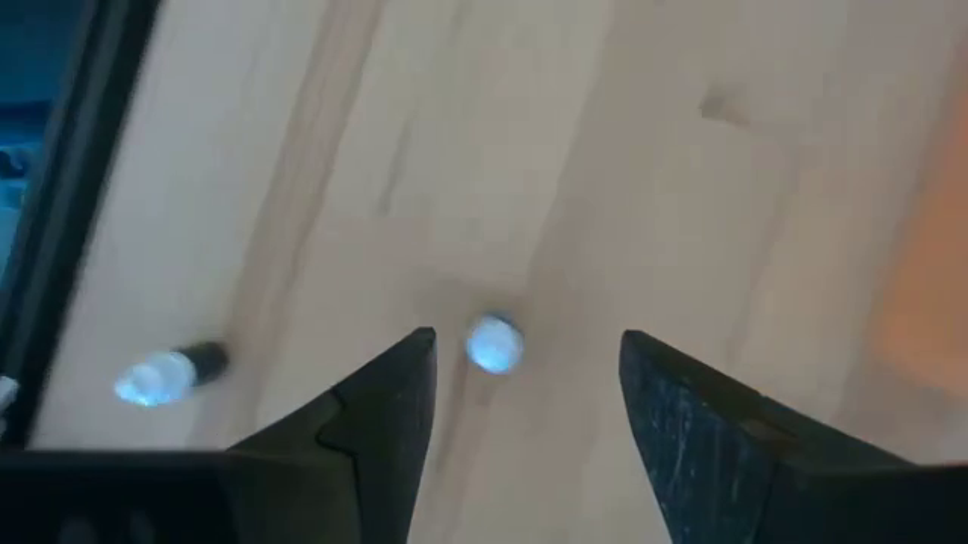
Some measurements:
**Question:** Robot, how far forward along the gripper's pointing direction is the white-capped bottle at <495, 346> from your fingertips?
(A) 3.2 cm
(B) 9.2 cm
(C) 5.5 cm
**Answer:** (C) 5.5 cm

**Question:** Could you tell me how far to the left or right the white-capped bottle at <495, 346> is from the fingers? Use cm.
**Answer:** left: 0.7 cm

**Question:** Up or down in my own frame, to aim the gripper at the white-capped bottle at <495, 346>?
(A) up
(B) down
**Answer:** (B) down

